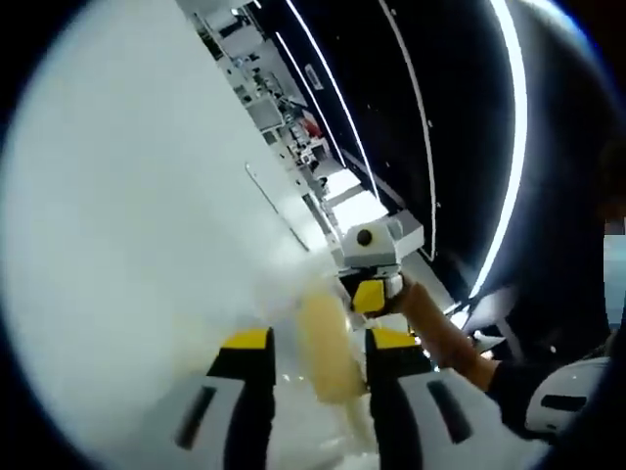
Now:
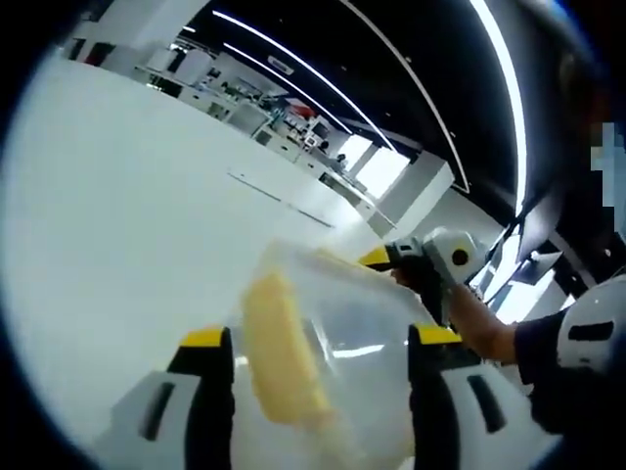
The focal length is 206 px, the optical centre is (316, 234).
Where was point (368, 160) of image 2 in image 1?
[349, 197]
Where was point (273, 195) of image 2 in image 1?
[272, 203]
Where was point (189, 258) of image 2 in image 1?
[209, 241]
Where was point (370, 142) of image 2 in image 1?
[358, 182]
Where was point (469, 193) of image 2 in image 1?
[433, 261]
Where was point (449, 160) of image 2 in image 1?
[425, 225]
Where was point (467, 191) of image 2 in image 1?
[431, 259]
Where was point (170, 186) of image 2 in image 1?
[201, 159]
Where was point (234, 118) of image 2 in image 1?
[252, 109]
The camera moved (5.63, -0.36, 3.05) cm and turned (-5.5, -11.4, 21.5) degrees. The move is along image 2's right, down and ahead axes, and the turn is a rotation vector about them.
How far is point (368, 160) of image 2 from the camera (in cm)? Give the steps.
In image 1: (349, 197)
Lens distortion: small
Corrected for the turn = (349, 197) rotated by (5.5, 11.4, -21.5) degrees = (372, 156)
Shift in x = 372 - 368 = 4 px, too small to triangulate
Depth ≈ 546.5 cm
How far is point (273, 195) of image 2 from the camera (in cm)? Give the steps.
In image 1: (272, 203)
Lens distortion: small
Corrected for the turn = (272, 203) rotated by (5.5, 11.4, -21.5) degrees = (301, 195)
Shift in x = 301 - 273 = 28 px
Pixels from centre = 301 - 316 = -15 px
Depth = (focal length · move right - pixels from centre · move ahead) / shift = (206 · 5.63 - (-15) · 3.05) / 28 = (1159.78 - (-45.75)) / 28 = 1205.53 / 28 = 43.1 cm
